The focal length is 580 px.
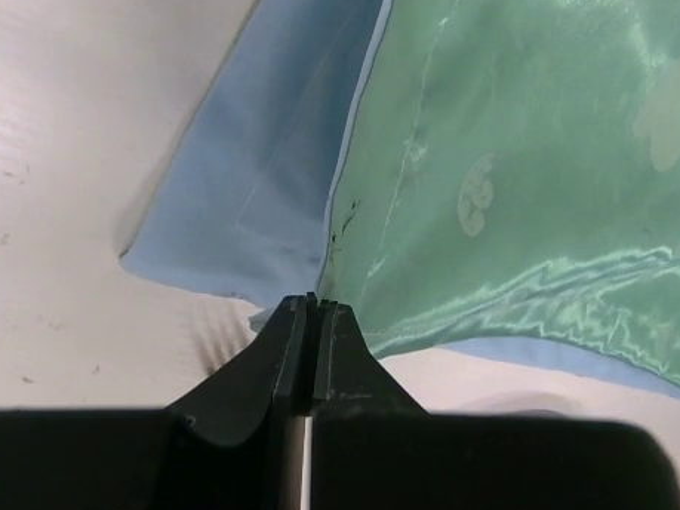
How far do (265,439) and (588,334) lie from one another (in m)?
0.316

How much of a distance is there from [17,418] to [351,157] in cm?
17.6

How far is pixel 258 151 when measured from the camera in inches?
8.21

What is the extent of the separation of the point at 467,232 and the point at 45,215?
0.169 m

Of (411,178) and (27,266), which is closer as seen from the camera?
(27,266)

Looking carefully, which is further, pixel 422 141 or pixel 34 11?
pixel 422 141

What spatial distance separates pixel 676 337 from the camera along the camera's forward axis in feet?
1.231

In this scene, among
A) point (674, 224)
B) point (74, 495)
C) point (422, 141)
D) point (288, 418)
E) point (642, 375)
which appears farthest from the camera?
point (642, 375)

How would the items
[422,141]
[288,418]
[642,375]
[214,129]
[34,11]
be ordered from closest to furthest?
[288,418]
[34,11]
[214,129]
[422,141]
[642,375]

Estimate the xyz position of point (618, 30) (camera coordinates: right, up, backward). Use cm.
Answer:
(11.2, 9.0, -23.1)

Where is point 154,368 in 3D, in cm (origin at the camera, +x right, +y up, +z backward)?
(-8.1, -4.9, -25.4)

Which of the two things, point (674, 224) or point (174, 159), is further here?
point (674, 224)

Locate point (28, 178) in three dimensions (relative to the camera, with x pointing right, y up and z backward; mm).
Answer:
(-100, 25, -186)

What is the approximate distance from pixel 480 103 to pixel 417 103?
29 mm

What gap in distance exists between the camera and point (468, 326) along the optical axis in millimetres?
301

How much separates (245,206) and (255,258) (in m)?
0.025

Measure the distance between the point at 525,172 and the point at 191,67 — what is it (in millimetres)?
150

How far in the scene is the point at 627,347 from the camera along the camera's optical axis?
36.5cm

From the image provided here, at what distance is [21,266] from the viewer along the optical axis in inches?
8.00

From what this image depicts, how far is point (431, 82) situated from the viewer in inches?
8.43

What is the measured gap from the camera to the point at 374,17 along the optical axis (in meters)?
0.193

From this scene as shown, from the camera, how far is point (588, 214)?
0.933 ft

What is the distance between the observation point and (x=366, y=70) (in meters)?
0.201
